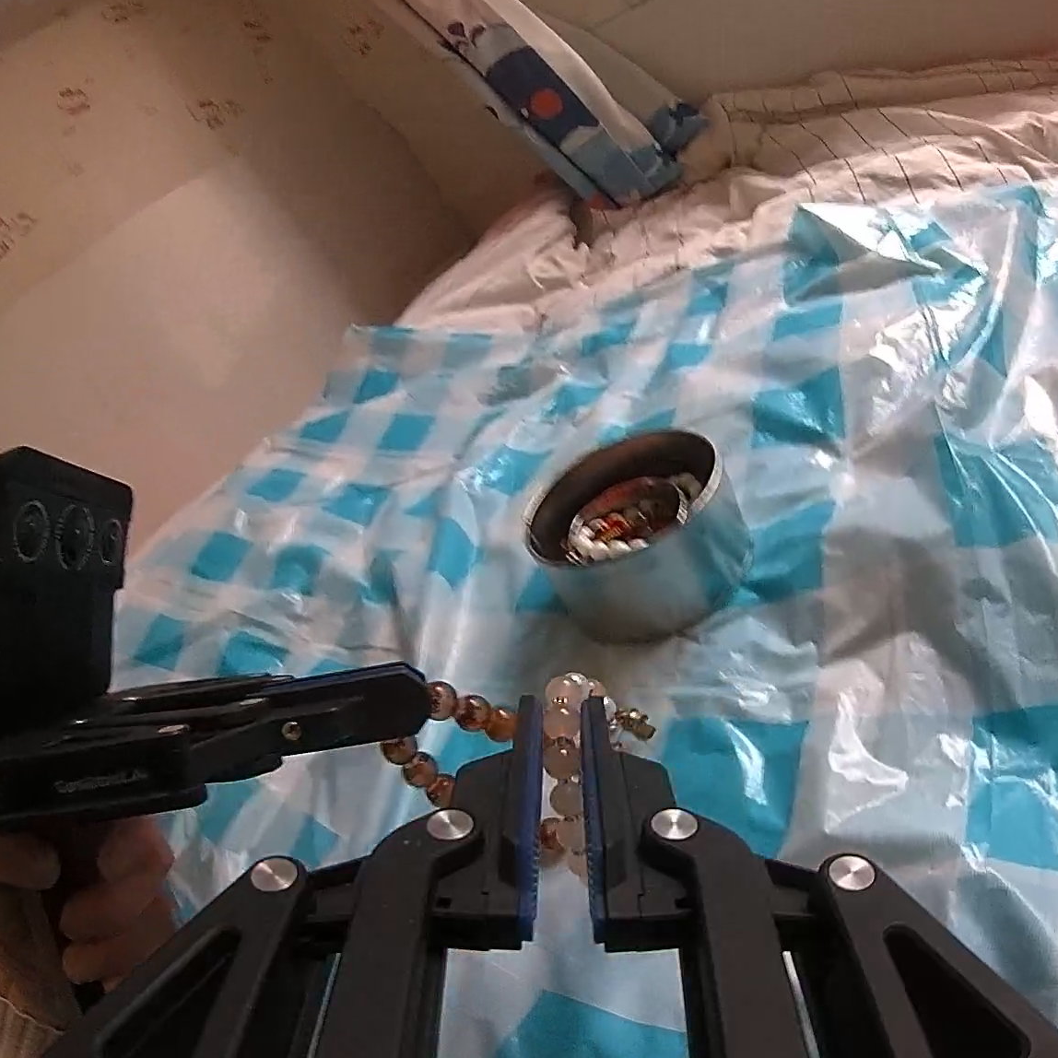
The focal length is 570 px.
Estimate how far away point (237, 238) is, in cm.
79.3
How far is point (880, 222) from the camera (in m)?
0.357
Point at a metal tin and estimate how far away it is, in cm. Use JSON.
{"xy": [688, 560], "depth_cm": 22.3}
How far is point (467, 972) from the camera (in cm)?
15.2
